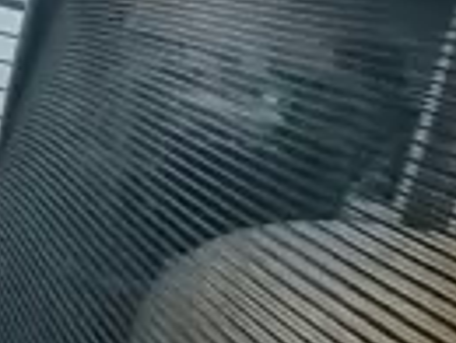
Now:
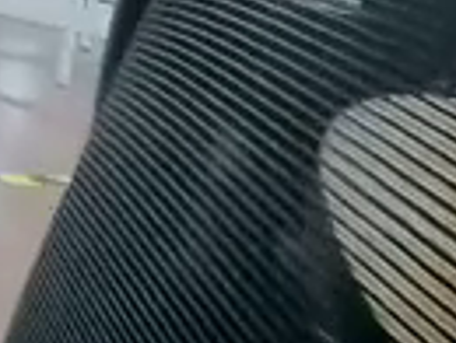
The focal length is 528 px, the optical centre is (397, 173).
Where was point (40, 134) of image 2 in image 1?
out of view
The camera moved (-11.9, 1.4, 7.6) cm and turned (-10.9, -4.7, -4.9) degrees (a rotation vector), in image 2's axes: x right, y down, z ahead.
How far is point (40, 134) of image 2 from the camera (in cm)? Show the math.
In image 1: out of view, so can't triangulate
Depth: about 174.8 cm
